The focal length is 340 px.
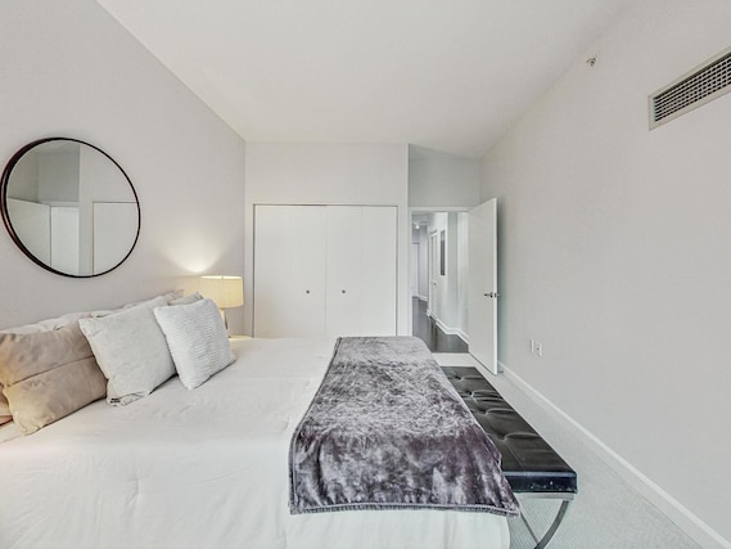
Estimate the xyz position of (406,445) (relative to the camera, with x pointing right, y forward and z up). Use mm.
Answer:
(142, 1131, -575)

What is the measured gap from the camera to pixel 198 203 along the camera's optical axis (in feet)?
9.88

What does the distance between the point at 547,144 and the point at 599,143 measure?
2.25 feet

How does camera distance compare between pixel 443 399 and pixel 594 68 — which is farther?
pixel 594 68

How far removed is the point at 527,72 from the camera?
98.2 inches

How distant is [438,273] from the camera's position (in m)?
7.43

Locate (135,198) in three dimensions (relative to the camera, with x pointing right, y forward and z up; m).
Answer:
(-1.49, 2.27, 0.49)

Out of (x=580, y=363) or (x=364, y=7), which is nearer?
(x=364, y=7)

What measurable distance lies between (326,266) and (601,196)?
2.86m

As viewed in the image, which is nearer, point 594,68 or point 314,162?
point 594,68

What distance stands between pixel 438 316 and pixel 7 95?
670 cm

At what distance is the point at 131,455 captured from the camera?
3.72 ft

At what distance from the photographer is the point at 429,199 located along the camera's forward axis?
4484 millimetres

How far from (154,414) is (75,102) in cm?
168

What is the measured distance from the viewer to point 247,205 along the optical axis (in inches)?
160

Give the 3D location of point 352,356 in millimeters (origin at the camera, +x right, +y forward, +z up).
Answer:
(-73, 2101, -511)

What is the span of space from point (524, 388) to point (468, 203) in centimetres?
244

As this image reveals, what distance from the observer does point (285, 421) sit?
129cm

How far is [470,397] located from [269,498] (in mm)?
1155

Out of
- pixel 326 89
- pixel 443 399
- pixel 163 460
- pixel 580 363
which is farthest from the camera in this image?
pixel 326 89

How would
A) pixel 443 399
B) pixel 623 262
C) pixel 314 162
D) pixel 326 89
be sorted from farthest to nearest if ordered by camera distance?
pixel 314 162
pixel 326 89
pixel 623 262
pixel 443 399

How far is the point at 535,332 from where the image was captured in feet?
9.78

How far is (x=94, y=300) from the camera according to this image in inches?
77.4
